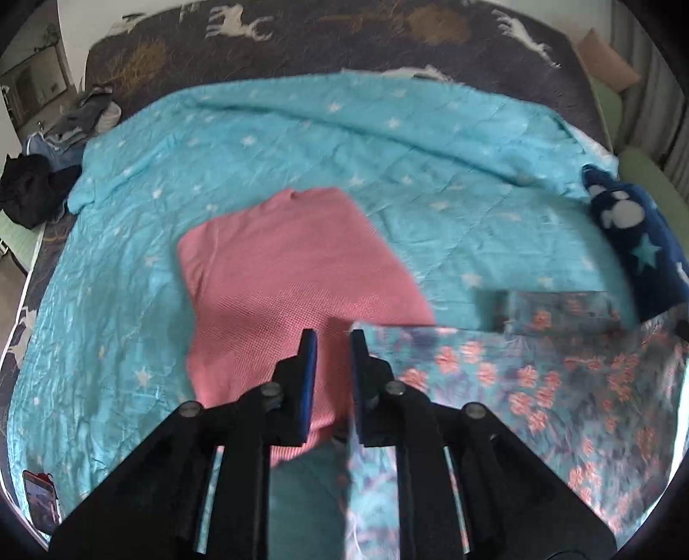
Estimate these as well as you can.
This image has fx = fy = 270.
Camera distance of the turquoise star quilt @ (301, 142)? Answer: It's roughly 17 inches from the lens.
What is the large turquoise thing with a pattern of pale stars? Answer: It is a quilt spread over the bed.
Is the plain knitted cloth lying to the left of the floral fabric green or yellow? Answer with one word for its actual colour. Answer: Pink
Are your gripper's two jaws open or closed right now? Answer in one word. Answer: Open
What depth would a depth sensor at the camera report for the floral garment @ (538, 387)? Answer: Its depth is about 6 inches.
